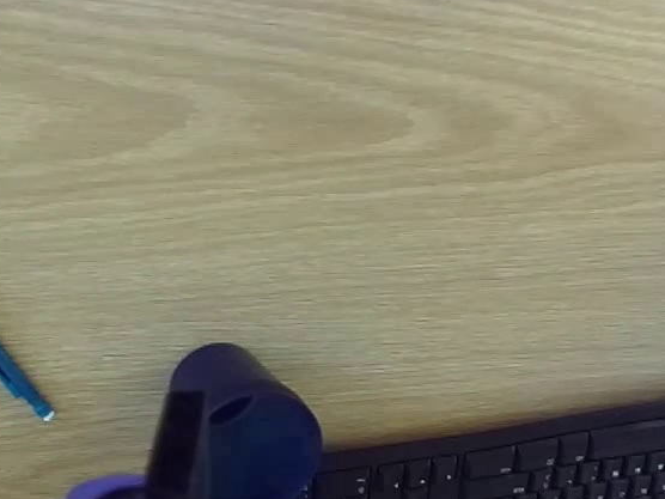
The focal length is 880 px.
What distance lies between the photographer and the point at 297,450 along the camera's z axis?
43.9cm

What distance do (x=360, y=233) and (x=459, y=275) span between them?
0.073 metres

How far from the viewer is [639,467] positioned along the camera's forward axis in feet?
2.002

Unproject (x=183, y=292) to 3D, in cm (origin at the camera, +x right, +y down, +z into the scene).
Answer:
(-8.3, 2.4, 48.3)

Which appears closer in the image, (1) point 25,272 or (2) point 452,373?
(1) point 25,272

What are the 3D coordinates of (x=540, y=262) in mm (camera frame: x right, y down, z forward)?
(128, 9, 553)

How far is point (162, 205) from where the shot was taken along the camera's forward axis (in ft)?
1.518

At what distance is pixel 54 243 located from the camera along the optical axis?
0.450 m

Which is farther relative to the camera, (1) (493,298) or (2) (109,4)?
(1) (493,298)

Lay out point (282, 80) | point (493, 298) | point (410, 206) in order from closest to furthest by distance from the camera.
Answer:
point (282, 80)
point (410, 206)
point (493, 298)

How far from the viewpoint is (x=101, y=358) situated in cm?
47.9

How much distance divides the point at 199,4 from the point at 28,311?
0.181 m

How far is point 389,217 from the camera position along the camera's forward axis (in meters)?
0.509

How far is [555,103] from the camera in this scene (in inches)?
20.47

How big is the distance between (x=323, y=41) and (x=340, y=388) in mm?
207

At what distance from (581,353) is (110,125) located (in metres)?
0.340

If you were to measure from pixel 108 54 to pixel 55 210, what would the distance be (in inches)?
3.25

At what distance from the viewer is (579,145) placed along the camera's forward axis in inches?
21.04

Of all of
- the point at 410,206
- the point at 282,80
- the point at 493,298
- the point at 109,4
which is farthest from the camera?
the point at 493,298

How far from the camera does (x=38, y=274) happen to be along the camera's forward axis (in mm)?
452

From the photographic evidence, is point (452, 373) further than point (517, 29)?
Yes

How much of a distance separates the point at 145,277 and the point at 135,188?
0.163 ft

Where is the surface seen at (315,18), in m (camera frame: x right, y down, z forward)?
(-0.009, -0.117, 0.458)
